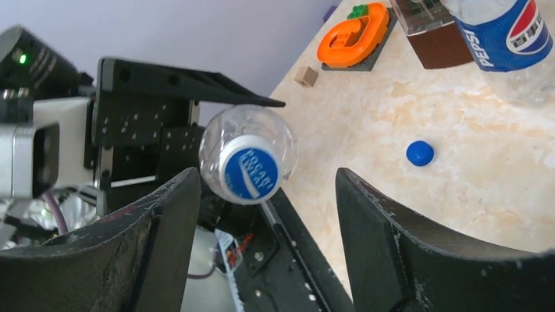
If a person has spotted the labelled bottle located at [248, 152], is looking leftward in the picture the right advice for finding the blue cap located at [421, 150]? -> No.
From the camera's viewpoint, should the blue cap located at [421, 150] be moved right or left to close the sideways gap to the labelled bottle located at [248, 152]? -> Left.
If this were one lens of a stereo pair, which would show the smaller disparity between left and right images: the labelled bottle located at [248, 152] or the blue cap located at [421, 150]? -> The blue cap.
